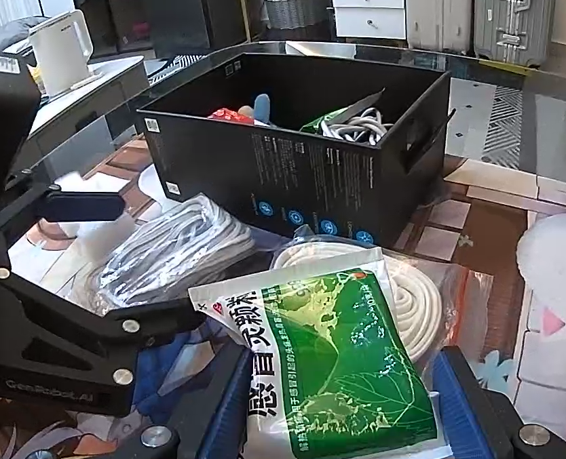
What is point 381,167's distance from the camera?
18.4 centimetres

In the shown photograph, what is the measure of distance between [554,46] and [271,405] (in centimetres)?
234.0

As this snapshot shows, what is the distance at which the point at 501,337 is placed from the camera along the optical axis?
0.17 meters

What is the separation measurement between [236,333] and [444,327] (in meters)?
0.10

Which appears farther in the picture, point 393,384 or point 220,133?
point 220,133

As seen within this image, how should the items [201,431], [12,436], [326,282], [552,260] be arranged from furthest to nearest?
1. [552,260]
2. [12,436]
3. [326,282]
4. [201,431]

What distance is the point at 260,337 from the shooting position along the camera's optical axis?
4.81 inches

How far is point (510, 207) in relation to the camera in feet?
0.80

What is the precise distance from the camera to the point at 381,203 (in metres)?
0.20

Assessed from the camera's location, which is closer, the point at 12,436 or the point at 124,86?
the point at 12,436

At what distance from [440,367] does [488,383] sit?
0.272 ft

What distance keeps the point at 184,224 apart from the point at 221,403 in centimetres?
16.5

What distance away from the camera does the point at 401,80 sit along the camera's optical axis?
0.27 meters

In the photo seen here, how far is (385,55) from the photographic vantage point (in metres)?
0.54

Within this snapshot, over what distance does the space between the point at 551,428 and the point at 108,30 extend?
10.737ft

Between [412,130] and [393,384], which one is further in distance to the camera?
[412,130]

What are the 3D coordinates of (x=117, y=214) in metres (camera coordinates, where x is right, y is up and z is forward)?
(-0.106, 0.011, 0.253)

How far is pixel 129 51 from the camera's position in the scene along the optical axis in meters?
2.68

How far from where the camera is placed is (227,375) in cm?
9.8

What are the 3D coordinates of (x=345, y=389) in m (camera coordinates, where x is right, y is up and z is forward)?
(0.016, -0.043, 0.106)

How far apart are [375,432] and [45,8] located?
380.8 cm

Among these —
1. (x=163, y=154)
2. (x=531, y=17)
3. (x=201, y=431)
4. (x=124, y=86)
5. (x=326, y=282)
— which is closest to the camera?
(x=201, y=431)

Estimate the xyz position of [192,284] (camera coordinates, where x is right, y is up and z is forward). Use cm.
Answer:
(-4.9, -2.9, 21.8)
